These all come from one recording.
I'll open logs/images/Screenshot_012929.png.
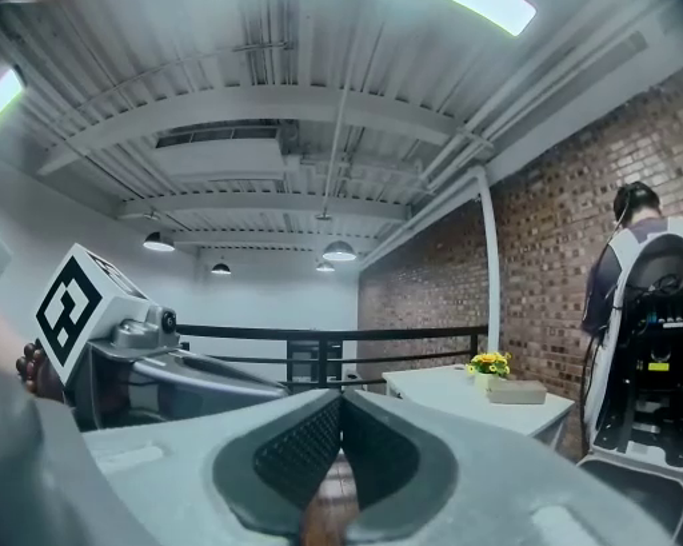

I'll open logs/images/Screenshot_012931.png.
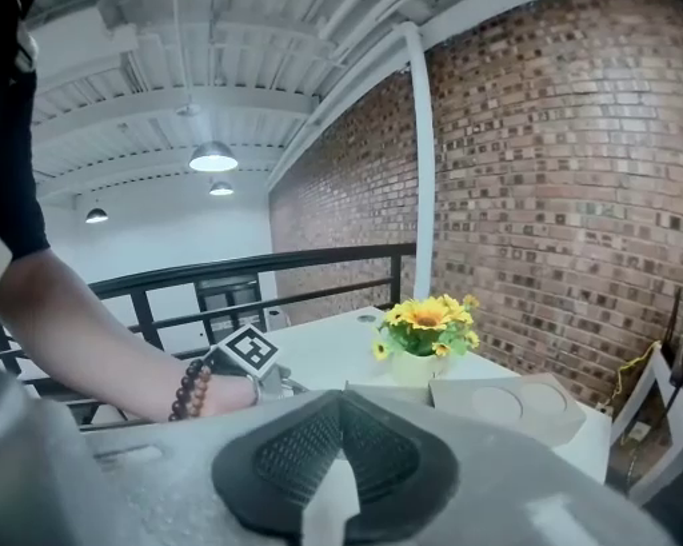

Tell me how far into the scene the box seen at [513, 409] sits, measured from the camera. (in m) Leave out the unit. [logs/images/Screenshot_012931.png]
0.20

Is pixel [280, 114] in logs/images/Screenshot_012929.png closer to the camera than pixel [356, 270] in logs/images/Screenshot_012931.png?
Yes.

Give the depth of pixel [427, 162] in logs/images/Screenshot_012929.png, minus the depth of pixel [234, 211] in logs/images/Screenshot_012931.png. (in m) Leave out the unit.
-2.58

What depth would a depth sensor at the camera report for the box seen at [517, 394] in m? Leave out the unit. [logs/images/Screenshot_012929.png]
0.57

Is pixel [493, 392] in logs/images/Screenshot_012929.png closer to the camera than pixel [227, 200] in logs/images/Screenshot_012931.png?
Yes.

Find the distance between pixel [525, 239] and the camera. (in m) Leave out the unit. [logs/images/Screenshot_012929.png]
1.34

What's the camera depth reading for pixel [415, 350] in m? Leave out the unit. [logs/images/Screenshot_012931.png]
0.35

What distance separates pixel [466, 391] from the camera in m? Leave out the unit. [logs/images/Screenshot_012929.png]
0.77

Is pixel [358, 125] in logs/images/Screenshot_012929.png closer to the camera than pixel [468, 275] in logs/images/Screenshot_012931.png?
No.

